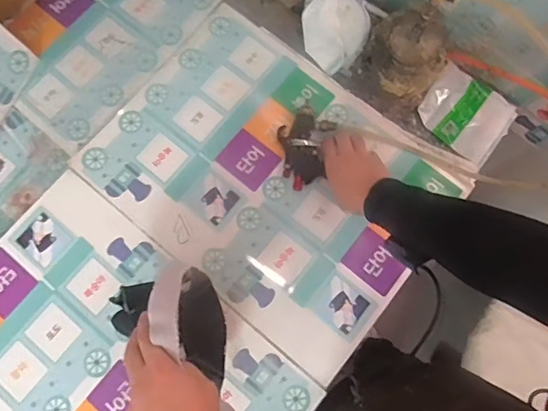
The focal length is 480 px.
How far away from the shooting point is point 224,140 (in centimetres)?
79.5

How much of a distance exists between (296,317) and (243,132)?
0.309 m

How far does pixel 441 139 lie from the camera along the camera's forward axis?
79.7 centimetres

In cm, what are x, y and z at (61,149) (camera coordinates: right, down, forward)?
(-35.7, -9.5, 80.3)

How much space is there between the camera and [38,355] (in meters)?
0.740

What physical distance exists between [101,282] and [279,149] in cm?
34.9

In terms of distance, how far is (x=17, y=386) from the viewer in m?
0.733

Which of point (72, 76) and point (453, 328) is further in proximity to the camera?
point (453, 328)

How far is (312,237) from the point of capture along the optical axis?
30.05 inches

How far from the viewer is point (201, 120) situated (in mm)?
801

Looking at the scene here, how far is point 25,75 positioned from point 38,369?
1.570 ft

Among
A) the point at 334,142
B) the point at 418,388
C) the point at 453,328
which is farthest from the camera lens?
the point at 453,328

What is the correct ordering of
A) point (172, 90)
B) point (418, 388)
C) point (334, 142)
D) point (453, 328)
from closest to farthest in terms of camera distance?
point (418, 388) < point (334, 142) < point (172, 90) < point (453, 328)

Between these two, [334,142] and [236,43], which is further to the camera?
[236,43]

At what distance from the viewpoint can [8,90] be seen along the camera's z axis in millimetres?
795

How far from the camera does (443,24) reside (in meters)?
0.769

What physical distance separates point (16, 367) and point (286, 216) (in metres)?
0.460

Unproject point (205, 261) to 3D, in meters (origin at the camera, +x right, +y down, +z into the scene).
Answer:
(-0.106, 0.087, 0.759)

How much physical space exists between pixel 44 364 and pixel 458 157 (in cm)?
72.3

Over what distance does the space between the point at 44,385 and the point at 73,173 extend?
323 millimetres

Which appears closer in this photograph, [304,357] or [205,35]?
[304,357]

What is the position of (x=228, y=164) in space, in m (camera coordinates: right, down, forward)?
(-0.074, -0.069, 0.790)

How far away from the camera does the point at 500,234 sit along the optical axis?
48.7cm
